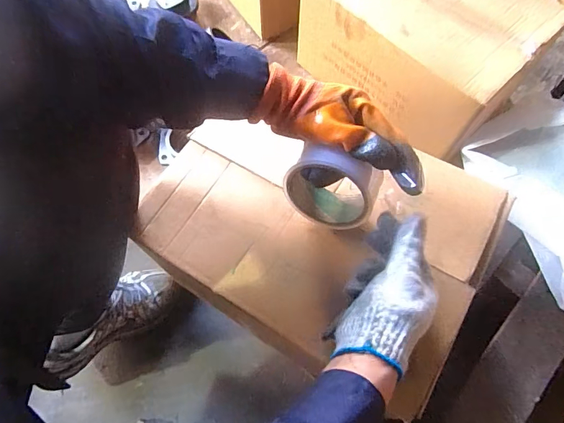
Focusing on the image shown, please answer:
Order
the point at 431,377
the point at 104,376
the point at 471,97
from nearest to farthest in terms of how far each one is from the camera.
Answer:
the point at 431,377
the point at 471,97
the point at 104,376

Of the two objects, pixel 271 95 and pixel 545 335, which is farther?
pixel 545 335

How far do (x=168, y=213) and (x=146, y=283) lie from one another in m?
0.300

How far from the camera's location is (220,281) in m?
0.433

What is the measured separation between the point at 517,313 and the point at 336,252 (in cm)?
39.7

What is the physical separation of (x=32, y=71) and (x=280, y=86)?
186 millimetres

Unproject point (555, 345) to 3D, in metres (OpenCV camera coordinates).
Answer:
(0.423, 0.206, 0.605)

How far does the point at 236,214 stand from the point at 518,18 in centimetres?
56.7

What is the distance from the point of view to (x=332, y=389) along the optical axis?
283 mm

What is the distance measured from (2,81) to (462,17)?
0.652 meters

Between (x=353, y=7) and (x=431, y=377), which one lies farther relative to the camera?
(x=353, y=7)

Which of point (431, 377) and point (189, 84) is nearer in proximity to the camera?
point (189, 84)

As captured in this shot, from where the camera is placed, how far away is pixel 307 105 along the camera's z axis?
0.355 metres

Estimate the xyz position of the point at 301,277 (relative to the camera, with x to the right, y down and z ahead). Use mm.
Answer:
(21, 69, 422)

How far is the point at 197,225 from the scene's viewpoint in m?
0.463

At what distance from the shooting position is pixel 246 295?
42.3 cm

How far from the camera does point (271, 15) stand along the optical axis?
84.0cm

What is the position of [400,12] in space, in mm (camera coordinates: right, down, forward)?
(191, -320, 632)

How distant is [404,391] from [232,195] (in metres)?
0.271

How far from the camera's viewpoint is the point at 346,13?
25.33 inches

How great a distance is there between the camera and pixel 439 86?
1.945 feet

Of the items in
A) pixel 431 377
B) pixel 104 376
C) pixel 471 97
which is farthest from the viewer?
pixel 104 376

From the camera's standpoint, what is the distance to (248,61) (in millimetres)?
348
